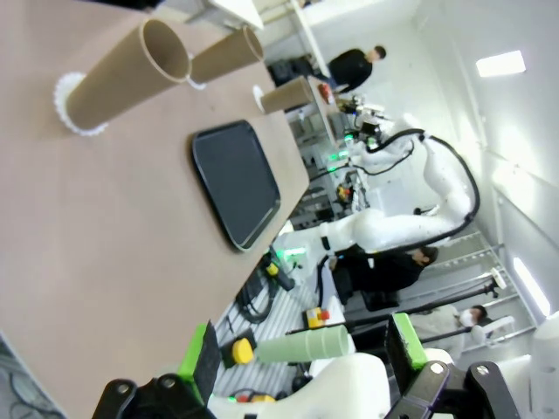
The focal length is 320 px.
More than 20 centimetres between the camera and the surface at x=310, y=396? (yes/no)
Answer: Yes
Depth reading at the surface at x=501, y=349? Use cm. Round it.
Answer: Approximately 244 centimetres
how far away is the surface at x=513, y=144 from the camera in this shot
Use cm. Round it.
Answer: Approximately 275 centimetres
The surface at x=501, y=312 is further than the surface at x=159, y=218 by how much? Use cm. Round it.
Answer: Approximately 239 centimetres
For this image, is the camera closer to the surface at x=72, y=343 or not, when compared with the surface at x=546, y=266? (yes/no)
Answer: Yes
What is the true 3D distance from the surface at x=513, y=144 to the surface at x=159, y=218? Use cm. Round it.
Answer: Approximately 363 centimetres
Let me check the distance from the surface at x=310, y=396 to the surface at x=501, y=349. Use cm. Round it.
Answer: Approximately 315 centimetres
